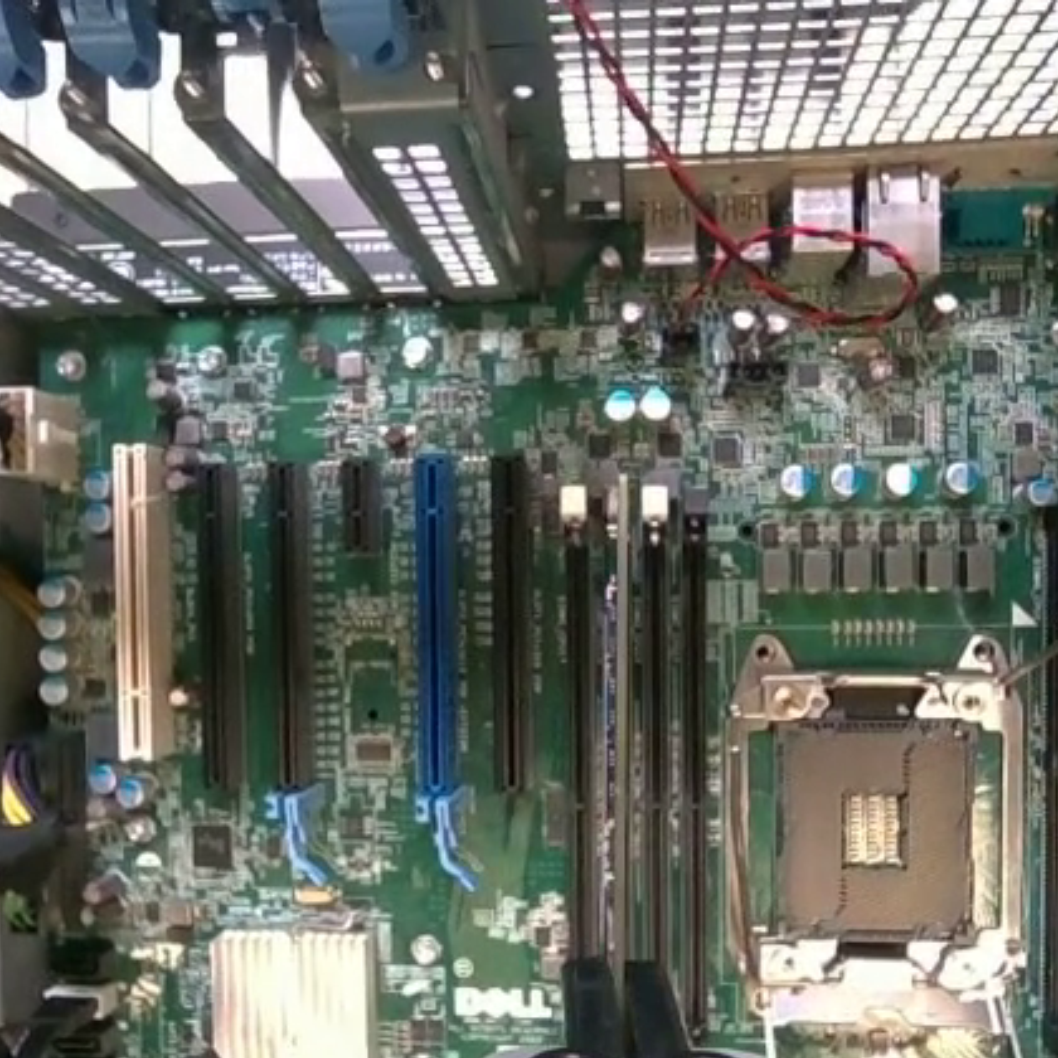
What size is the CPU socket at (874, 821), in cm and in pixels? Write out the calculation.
Real size ≈ 9.3 cm
Edges: (874, 673), (874, 1029)
Size in the image = 1029 - 673 = 356 px
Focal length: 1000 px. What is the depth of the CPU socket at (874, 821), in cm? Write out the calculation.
Depth = focal length · real size / size in the image = 1000 · 9.3 / 356 = 26.1 cm
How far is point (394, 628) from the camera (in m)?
0.276
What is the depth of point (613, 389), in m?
0.268
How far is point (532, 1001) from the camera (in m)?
0.275
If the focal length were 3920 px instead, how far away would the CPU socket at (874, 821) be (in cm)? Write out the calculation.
Depth = focal length · real size / size in the image = 3920 · 9.3 / 356 = 102.4 cm
